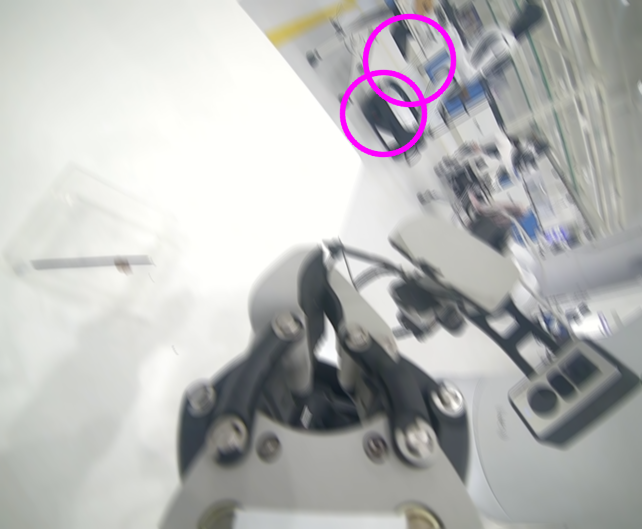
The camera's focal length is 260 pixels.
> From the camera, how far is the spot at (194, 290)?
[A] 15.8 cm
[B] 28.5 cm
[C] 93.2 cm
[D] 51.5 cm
B
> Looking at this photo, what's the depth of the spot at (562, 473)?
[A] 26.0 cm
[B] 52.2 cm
A
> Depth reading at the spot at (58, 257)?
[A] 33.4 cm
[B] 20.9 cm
B
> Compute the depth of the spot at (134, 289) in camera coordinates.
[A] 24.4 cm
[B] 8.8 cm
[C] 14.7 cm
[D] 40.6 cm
A
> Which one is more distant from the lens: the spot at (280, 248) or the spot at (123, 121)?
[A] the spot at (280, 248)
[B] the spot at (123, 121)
A
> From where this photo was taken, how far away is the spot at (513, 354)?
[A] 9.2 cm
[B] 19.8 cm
B
